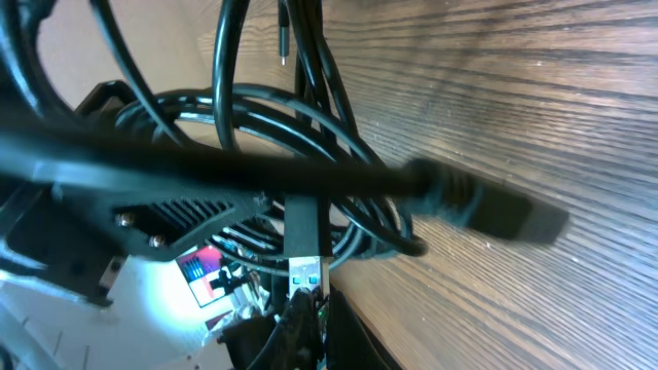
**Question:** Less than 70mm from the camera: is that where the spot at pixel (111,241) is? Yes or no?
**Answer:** No.

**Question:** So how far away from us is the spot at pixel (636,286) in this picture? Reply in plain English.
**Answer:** 112mm, roughly.

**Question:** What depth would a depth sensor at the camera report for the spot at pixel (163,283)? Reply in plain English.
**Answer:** 3135mm from the camera.

